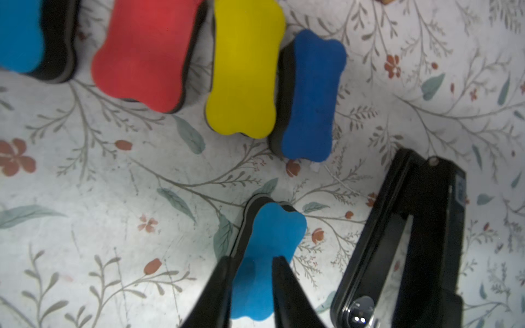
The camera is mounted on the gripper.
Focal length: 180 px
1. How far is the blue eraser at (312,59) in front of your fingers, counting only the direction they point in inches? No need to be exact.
2 in
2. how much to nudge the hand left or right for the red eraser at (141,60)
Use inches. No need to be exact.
left by 2 in
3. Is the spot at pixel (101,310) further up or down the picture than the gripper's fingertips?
down
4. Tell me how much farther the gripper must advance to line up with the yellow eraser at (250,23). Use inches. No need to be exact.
2 in
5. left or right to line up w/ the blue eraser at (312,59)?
right
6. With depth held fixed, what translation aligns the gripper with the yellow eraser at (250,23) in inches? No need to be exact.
left by 0 in, then up by 4 in
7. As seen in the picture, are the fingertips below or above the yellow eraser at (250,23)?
below
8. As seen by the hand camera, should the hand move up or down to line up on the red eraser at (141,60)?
up
